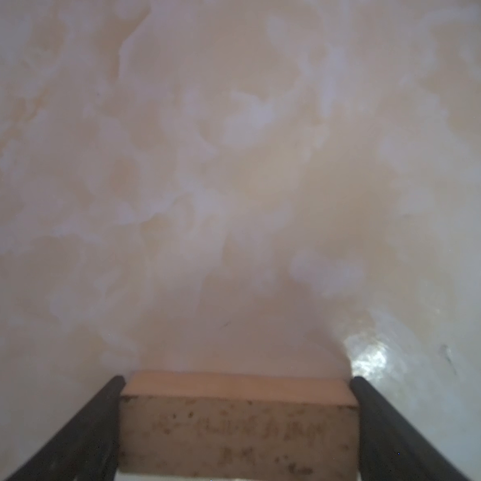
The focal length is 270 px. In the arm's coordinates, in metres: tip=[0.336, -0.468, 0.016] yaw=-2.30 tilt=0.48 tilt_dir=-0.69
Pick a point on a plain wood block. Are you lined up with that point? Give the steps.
Plain wood block: at (237, 423)
Where the gripper would land: (237, 389)
Offset right in the picture: about 0.000 m
Offset up in the picture: about -0.004 m
Picture right, in the arm's axes = (cos(yaw), sin(yaw)) = (cos(-2.30), sin(-2.30)) = (-0.666, -0.746)
Picture up, in the arm's axes = (-sin(yaw), cos(yaw)) = (0.746, -0.666)
Move = offset right * picture right + offset up * picture up = 0.000 * (-0.666, -0.746) + (-0.004) * (0.746, -0.666) = (-0.003, 0.003) m
New position = tip + move = (0.336, -0.468) + (-0.003, 0.003) = (0.333, -0.465) m
Distance to move = sqrt((-0.003)^2 + 0.003^2) = 0.004 m
Lined up (within 0.02 m)? 0.004 < 0.02, so yes
